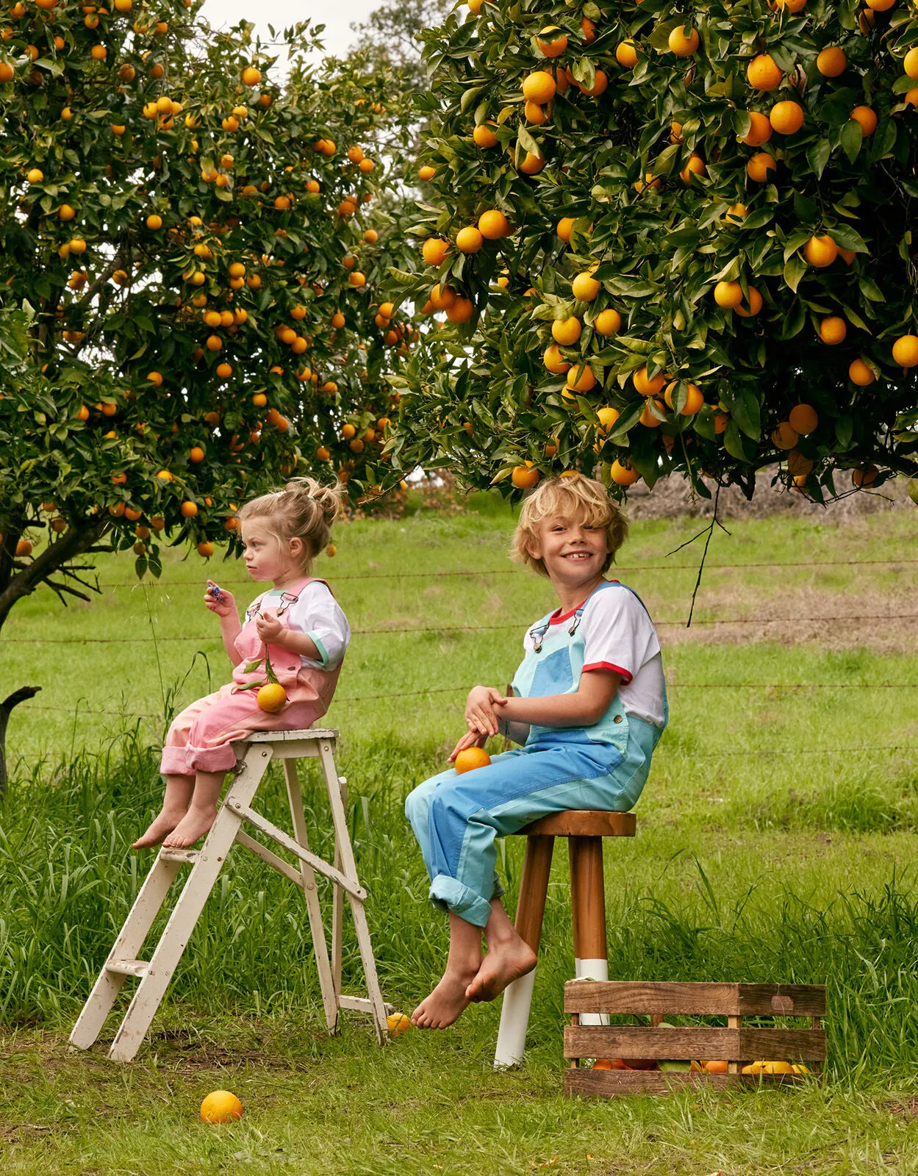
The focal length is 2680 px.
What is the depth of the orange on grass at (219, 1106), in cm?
585.9
